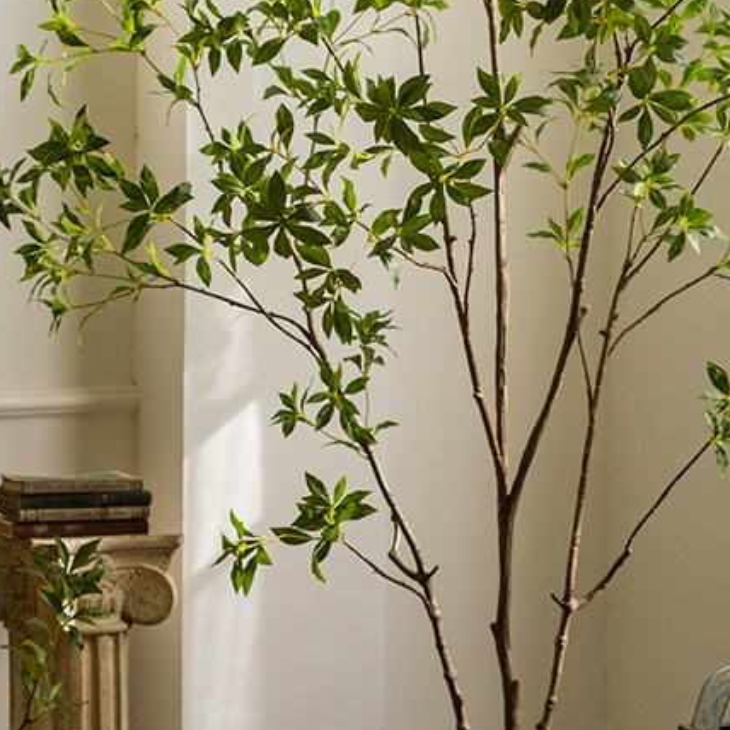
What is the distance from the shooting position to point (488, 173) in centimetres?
387

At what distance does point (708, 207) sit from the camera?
3.91 m

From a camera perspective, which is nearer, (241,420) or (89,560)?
(89,560)

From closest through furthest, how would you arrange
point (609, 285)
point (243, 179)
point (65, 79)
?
point (243, 179), point (65, 79), point (609, 285)

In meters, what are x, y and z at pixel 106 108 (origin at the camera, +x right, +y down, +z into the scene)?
(-0.49, -0.49, 3.53)

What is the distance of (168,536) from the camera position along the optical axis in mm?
3197

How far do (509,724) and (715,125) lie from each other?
4.74 ft

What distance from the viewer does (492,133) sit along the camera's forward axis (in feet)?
8.84

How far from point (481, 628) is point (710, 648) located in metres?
0.49

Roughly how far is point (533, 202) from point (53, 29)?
1.38 m

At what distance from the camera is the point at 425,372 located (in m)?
3.90

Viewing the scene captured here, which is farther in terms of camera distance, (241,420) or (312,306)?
(241,420)

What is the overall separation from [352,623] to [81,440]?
2.11ft

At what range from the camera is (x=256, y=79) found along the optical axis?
3486 mm

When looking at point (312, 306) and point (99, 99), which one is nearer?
point (312, 306)

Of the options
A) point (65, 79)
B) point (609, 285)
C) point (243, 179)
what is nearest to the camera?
point (243, 179)

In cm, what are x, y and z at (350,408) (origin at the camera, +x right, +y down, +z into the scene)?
(-2, 6, 277)

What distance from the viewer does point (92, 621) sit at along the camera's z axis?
2.99 meters

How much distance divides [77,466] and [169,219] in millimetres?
775

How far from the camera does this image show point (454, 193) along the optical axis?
2631 millimetres

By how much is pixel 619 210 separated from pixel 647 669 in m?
1.01

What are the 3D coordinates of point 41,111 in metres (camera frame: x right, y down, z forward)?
(-0.60, -0.47, 3.46)

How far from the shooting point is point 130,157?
3.56 m
